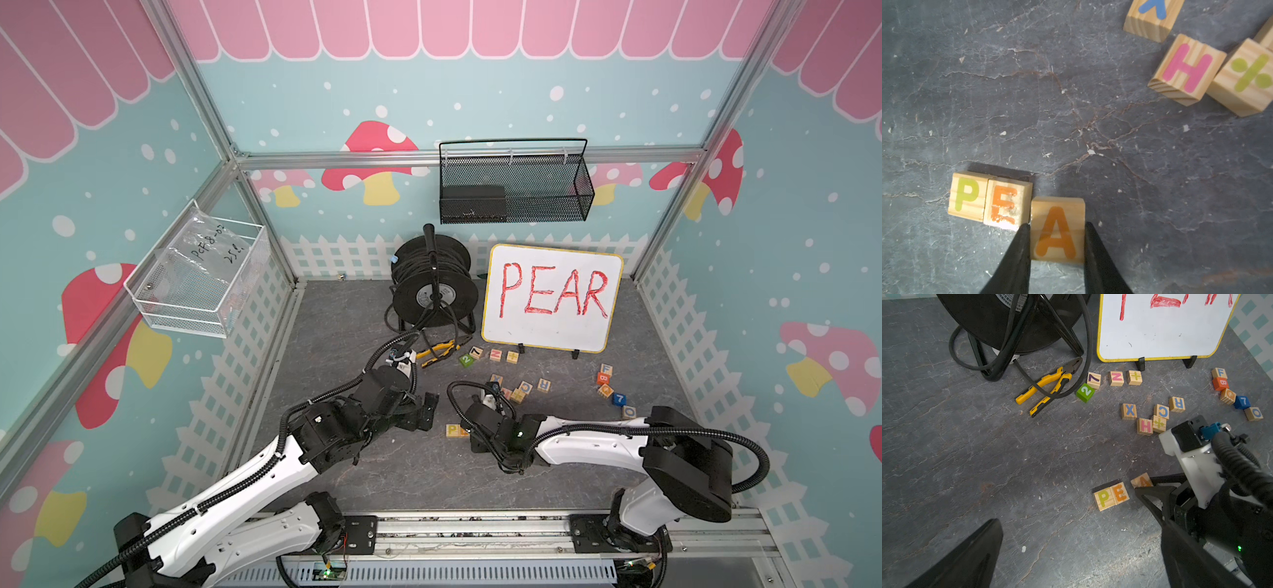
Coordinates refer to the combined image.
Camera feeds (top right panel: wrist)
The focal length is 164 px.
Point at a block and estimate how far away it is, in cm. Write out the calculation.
Position in the image: (1057, 237)
Edges: (1030, 230), (1084, 231)
Span in pixels = sqrt((1084 - 1030)^2 + (231 - 230)^2) = 54 px
Physical span: about 2.7 cm
Depth = focal length * physical span / span in pixels = 164 * 2.7 / 54 = 8.2 cm
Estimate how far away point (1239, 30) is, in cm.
11.0
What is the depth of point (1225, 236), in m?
0.10
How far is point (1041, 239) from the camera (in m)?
0.08
